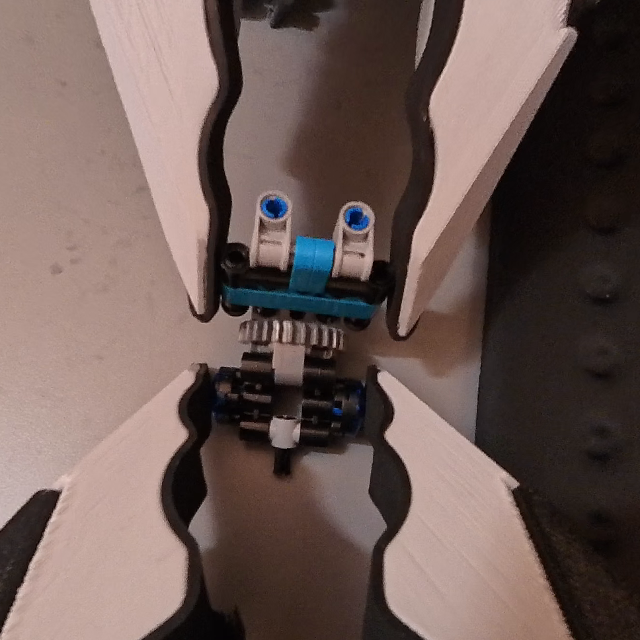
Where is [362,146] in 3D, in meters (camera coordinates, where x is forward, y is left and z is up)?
(0.191, -0.013, 0.053)

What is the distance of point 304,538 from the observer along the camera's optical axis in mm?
135

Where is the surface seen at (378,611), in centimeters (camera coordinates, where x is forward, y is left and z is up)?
(6.7, -0.8, -4.0)

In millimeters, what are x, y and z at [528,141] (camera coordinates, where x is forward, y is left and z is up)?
(176, -61, 50)

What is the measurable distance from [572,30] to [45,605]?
4.81 inches

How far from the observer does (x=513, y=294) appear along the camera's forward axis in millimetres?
155

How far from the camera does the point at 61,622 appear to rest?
61mm

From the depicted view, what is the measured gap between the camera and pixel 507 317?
154 mm

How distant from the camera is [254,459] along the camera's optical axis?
0.144m

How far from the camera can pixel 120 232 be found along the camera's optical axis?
171 millimetres

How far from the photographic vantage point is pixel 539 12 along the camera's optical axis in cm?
10.2

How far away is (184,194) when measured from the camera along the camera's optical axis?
113 millimetres

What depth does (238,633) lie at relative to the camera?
0.123 m
